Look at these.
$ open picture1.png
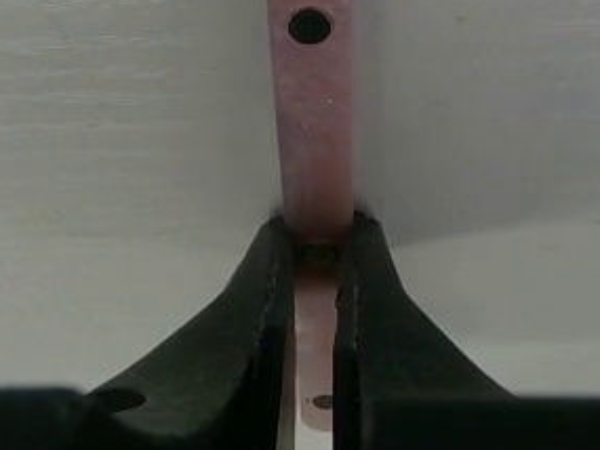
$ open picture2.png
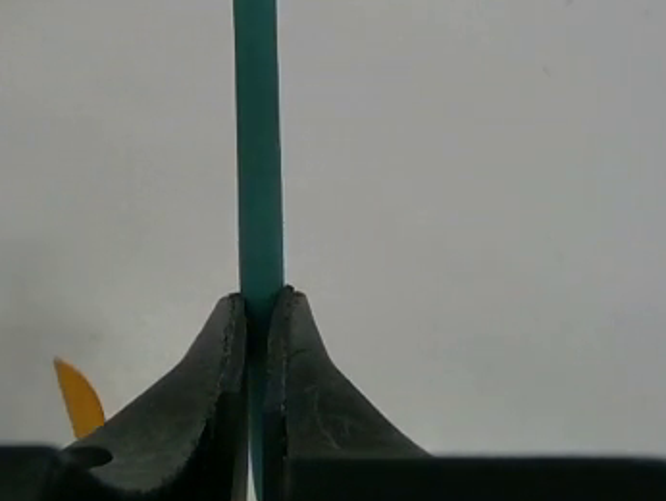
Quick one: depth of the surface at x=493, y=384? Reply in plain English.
About 35 cm.
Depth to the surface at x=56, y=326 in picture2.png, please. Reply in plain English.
The camera is 34 cm from the surface at x=56, y=326 in picture2.png.
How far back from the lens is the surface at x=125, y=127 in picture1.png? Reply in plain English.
It's roughly 13 cm from the lens.
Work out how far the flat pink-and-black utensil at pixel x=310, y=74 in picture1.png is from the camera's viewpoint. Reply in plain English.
I'd estimate 11 cm.
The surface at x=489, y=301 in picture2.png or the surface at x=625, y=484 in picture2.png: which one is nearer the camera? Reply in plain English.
The surface at x=625, y=484 in picture2.png is in front.
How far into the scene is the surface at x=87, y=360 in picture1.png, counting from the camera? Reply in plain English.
It's 18 cm away.
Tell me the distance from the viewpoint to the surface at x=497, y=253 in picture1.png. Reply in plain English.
I'd estimate 15 cm.
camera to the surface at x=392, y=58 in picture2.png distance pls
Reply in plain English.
The depth is 40 cm.
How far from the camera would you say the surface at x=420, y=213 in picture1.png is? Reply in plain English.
14 cm.
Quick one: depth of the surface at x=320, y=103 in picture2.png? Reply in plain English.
Around 39 cm.
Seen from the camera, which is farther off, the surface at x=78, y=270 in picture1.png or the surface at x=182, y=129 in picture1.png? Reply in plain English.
The surface at x=78, y=270 in picture1.png lies farther out.
